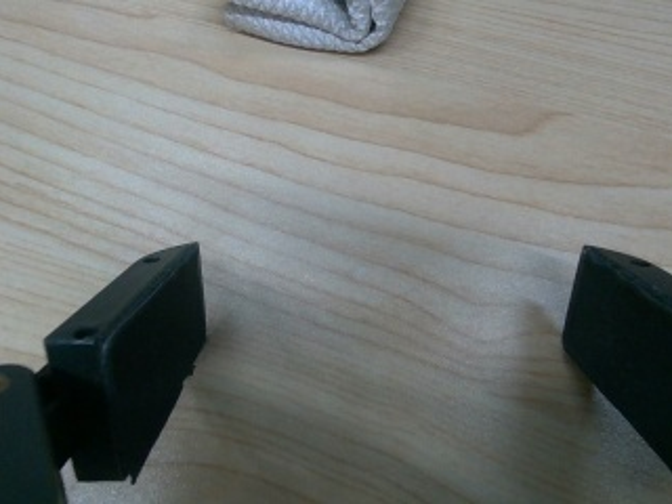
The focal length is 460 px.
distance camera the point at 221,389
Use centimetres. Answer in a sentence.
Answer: From where the picture was taken, the point at 221,389 is about 9.6 cm away.
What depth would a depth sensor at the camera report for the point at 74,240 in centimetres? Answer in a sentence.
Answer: The range from the camera to the point at 74,240 is 11.2 cm.
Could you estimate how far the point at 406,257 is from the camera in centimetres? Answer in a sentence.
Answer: The point at 406,257 appears at a camera distance of 10.9 cm.
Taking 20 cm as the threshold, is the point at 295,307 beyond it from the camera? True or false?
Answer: false
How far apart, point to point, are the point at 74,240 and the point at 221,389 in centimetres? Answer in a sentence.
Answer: The segment joining the point at 74,240 and the point at 221,389 has a length of 5.4 cm.
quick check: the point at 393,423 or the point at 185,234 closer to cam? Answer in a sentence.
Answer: Between the point at 393,423 and the point at 185,234, the one more in the foreground is the point at 393,423.
